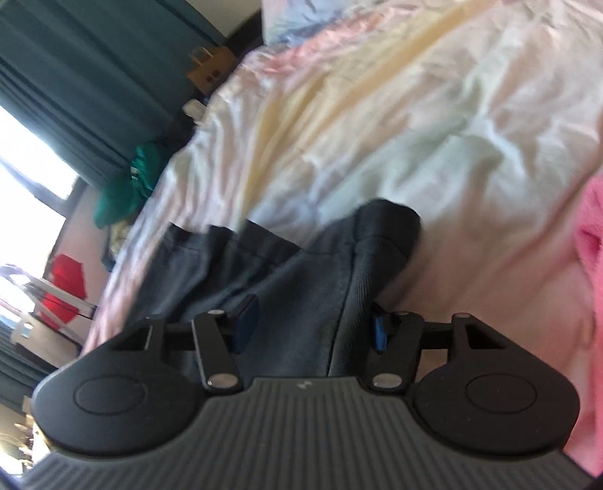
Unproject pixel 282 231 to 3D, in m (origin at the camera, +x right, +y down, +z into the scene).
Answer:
(-0.024, -0.005, 0.280)

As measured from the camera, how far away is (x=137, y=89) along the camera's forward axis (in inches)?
53.26

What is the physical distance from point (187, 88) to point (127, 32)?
2.077 feet

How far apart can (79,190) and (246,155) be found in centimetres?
168.5

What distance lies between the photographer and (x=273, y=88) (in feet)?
1.641

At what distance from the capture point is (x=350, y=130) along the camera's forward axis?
284 mm

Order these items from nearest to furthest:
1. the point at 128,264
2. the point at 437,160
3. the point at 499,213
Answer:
1. the point at 499,213
2. the point at 437,160
3. the point at 128,264

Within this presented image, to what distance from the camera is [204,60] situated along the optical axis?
1381 millimetres

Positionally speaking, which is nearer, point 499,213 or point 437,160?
point 499,213

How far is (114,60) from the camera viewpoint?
1.183 m

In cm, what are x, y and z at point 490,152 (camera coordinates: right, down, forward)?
(13.4, -6.2, 16.9)

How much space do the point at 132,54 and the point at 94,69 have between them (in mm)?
270

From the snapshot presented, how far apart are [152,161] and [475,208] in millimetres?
1386

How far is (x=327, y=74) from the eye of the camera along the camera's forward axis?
38.7 centimetres

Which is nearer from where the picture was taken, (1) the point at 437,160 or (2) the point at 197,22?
(1) the point at 437,160

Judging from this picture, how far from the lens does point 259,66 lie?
62.8cm

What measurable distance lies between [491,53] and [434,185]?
0.179m

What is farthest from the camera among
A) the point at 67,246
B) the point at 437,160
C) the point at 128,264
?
the point at 67,246

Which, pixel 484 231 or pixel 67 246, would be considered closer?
pixel 484 231

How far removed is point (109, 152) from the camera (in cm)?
134.5

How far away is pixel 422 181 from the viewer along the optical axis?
0.200 meters

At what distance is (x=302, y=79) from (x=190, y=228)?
1.049ft

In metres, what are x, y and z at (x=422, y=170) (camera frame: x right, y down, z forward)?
(0.090, -0.052, 0.205)
